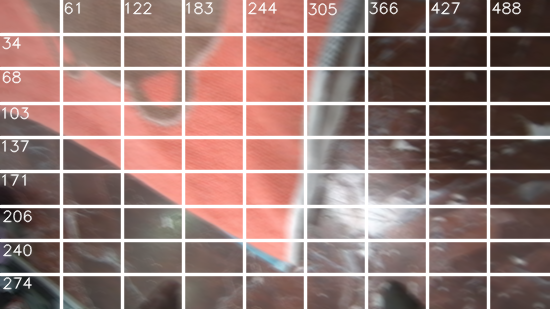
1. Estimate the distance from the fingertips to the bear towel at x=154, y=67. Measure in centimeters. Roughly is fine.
11 cm.
